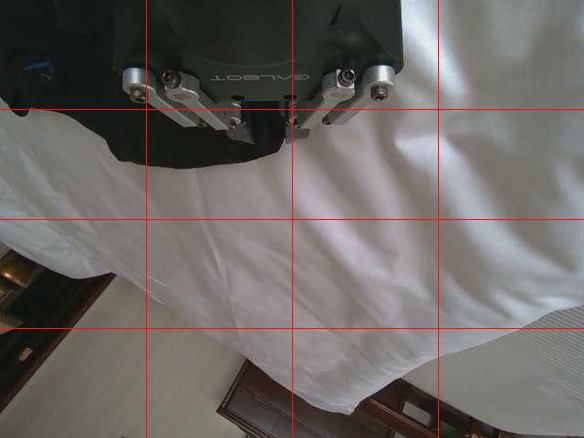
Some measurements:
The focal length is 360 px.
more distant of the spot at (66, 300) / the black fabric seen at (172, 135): spot at (66, 300)
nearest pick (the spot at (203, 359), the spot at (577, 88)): spot at (577, 88)
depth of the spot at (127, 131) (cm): 30.3
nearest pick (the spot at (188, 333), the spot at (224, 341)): spot at (224, 341)
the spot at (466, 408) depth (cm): 109.2
